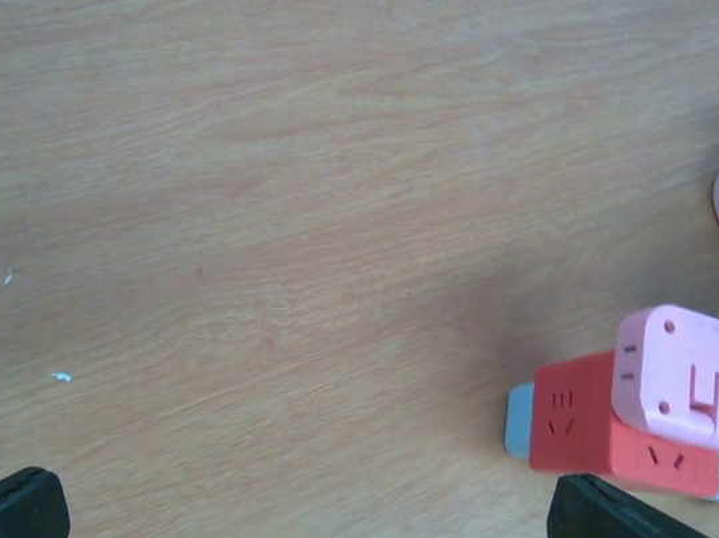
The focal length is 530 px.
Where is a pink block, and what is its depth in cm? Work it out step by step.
Location: (676, 380)
Endpoints: (671, 439), (686, 307)
Size in pixels = √((686 - 671)² + (439 - 307)²) = 133 px
True size ≈ 5.8 cm
Distance = focal length × true size / size in pixels = 530 × 5.8 / 133 = 23.1 cm
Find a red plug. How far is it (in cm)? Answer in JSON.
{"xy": [597, 431], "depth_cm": 23.7}
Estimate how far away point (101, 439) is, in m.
0.26
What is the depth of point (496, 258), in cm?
35.1
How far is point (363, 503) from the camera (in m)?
0.28
